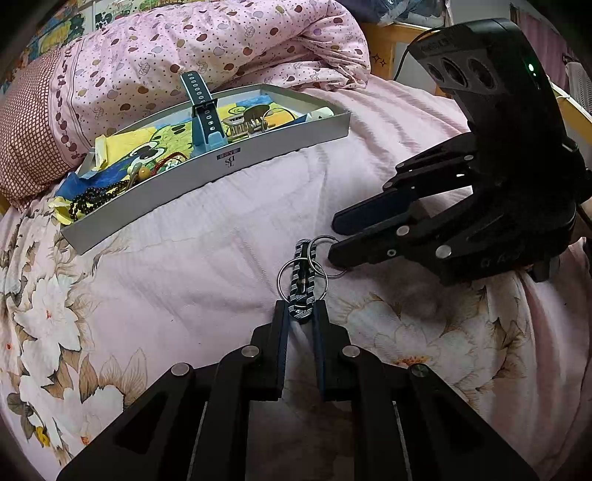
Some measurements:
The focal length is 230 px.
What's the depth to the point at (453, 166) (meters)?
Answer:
I'd estimate 0.115 meters.
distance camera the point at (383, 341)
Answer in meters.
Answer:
The point at (383, 341) sits about 0.105 meters away.
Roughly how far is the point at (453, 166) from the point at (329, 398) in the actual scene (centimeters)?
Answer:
14.7 centimeters
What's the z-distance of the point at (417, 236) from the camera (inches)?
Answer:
Roughly 3.7 inches from the viewpoint.
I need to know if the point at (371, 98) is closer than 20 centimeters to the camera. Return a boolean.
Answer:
False
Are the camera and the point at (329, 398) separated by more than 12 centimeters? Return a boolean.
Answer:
False
